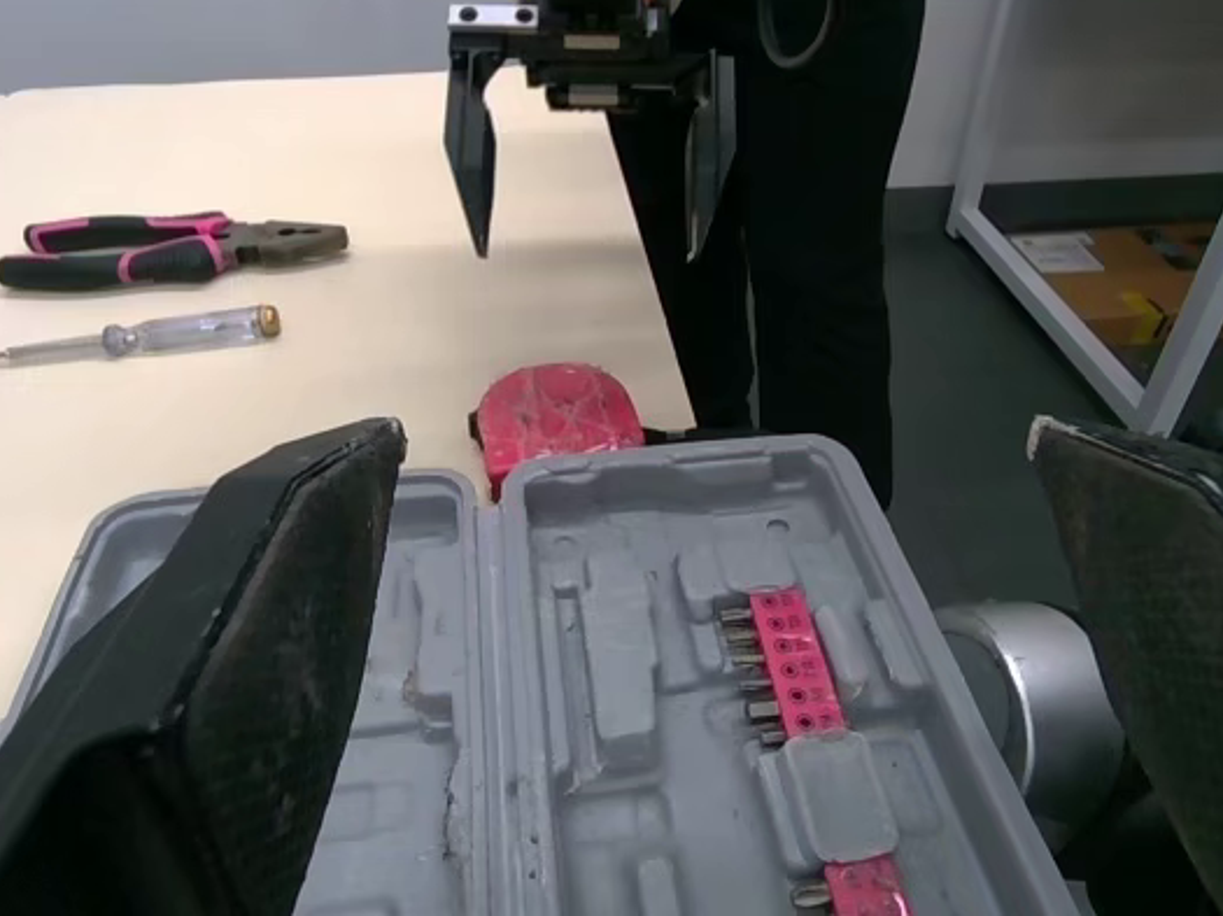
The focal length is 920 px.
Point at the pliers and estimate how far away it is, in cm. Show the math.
Location: (87, 252)
Edge pixels: (2, 257), (344, 243)
Span in the image = √((344 - 2)² + (257 - 243)²) = 342 px
Physical span ≈ 15.1 cm
Distance from the camera = focal length × physical span / span in the image = 920 × 15.1 / 342 = 40.6 cm
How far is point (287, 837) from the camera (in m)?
0.07
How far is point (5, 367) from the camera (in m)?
0.37
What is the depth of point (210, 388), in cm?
36.8
